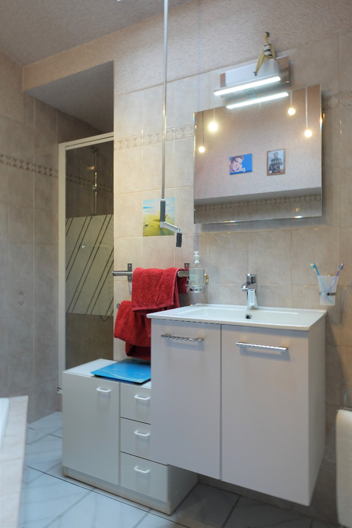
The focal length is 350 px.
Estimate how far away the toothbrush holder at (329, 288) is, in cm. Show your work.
Opposite edges: (327, 275), (327, 305)
Actual span ≈ 12.3 cm
Apparent span = 305 - 275 = 30 px
Distance from the camera = focal length · actual span / apparent span = 350 · 12.3 / 30 = 143.5 cm
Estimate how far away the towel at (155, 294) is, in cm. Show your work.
Opposite edges: (131, 291), (187, 291)
Actual span ≈ 29.2 cm
Apparent span = 187 - 131 = 56 px
Distance from the camera = focal length · actual span / apparent span = 350 · 29.2 / 56 = 182.5 cm
